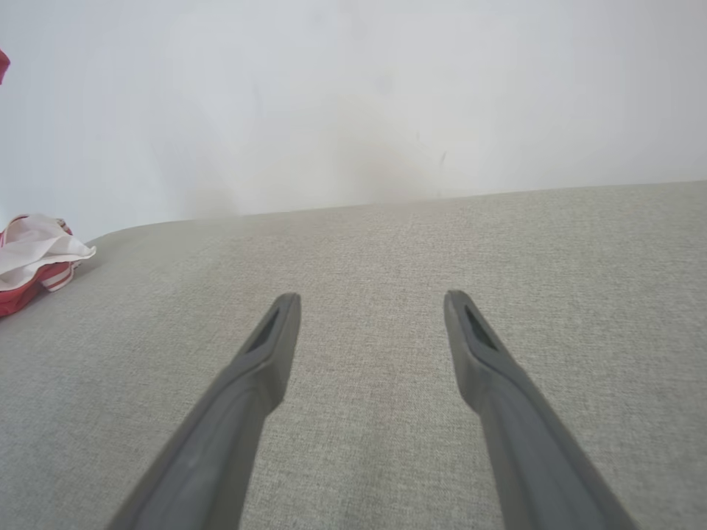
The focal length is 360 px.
**what is distance of point (164,403) to the camera**
~22.1 cm

**Check the photo: how much farther is point (245,142) than point (603,250)?**
~41.9 cm

**Where along the depth axis is point (469,104), counting from the camera?**
~49.9 cm

